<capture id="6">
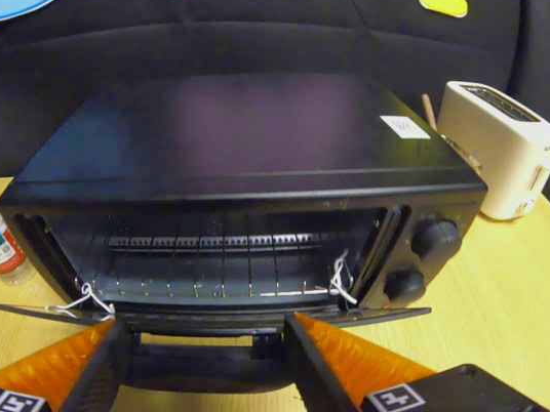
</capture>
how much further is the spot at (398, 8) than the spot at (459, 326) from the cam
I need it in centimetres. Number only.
18.9
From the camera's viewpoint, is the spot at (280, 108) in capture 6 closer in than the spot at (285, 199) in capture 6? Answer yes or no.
no
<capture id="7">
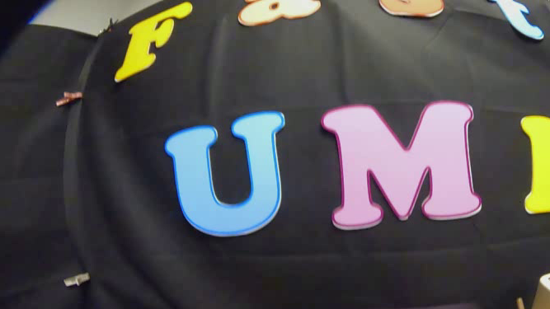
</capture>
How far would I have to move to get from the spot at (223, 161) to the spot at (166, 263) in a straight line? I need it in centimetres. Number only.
39.5
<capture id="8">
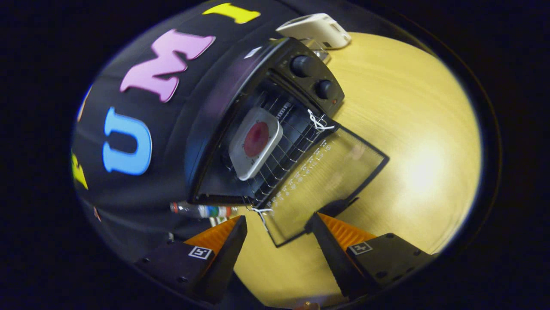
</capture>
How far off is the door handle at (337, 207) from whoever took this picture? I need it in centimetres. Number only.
21.4
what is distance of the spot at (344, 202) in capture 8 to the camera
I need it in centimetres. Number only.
20.9
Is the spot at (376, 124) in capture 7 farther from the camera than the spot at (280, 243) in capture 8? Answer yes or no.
yes
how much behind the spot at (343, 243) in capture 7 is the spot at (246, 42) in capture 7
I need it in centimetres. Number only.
14.6
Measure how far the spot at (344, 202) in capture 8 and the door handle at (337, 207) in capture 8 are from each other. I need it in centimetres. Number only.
1.6
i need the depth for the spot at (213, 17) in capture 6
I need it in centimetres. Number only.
45.4
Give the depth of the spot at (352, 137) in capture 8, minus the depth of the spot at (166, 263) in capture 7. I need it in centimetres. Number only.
-46.2
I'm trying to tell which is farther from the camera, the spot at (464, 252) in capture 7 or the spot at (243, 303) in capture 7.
spot at (243, 303) in capture 7
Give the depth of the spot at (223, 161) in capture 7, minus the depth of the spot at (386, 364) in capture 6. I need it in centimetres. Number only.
55.4
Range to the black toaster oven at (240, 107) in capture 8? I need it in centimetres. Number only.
15.5
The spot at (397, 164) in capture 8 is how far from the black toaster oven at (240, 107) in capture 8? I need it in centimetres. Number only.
26.2
